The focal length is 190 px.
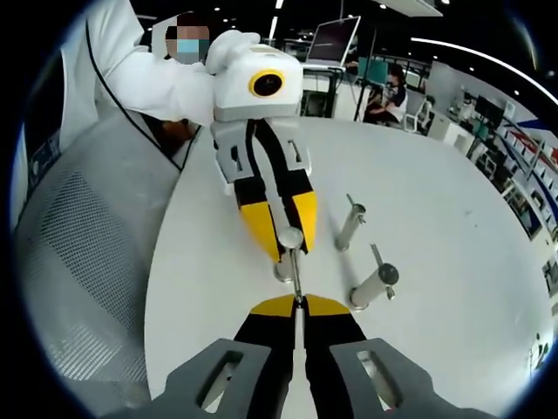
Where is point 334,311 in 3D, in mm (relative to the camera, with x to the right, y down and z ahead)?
(23, 51, 85)

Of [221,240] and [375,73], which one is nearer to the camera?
[221,240]

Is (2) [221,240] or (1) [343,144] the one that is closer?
(2) [221,240]

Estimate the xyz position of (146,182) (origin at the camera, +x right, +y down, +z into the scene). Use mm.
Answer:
(-221, -48, 215)

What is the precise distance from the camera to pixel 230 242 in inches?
7.87

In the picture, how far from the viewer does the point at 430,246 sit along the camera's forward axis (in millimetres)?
213

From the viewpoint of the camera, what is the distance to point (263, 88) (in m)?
0.12

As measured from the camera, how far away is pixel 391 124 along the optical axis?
189.4cm

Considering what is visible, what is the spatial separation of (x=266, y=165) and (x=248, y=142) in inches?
6.39

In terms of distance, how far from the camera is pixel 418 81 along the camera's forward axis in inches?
118.10

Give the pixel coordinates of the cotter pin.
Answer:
(296, 275)

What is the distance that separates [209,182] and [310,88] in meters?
1.88

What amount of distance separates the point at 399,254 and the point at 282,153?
18.6 cm

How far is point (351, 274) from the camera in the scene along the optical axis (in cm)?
18.3

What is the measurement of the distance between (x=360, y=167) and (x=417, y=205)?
0.433ft

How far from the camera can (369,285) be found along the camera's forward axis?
0.428ft

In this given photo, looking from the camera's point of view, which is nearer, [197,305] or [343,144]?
[197,305]

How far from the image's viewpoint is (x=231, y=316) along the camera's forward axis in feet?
0.47
